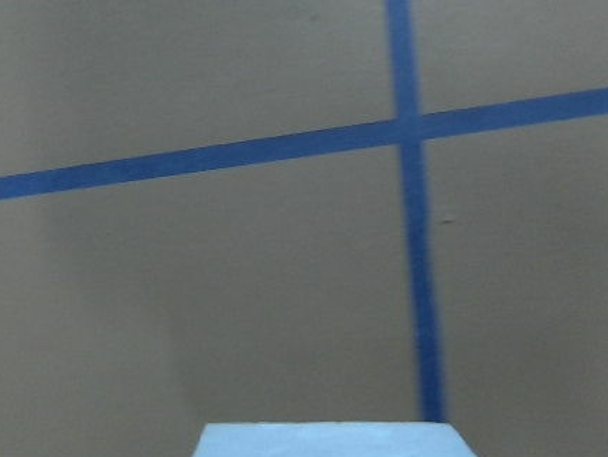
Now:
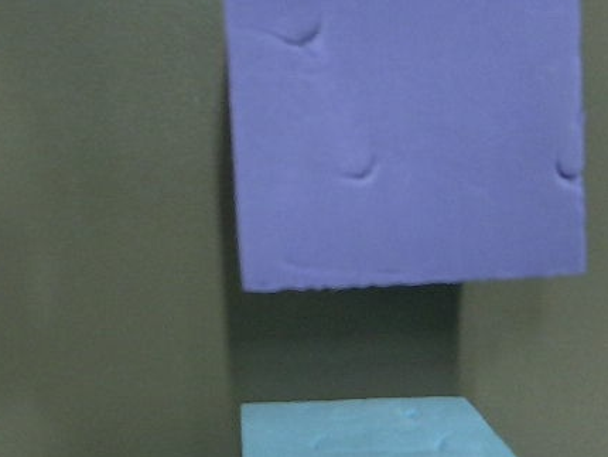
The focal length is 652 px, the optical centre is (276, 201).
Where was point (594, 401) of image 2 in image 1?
out of view
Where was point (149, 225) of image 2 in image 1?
out of view
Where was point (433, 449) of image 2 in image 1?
moved
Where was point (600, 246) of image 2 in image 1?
out of view
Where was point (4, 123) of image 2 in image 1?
out of view
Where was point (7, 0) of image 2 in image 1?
out of view
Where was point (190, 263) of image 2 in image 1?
out of view
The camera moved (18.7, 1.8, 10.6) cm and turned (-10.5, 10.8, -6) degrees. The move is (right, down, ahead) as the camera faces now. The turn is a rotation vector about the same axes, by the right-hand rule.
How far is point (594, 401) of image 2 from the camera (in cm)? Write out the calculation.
In image 1: out of view, so can't triangulate
Estimated depth ≈ 18.3 cm
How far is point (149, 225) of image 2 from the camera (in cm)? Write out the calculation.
In image 1: out of view, so can't triangulate
Estimated depth ≈ 17.1 cm
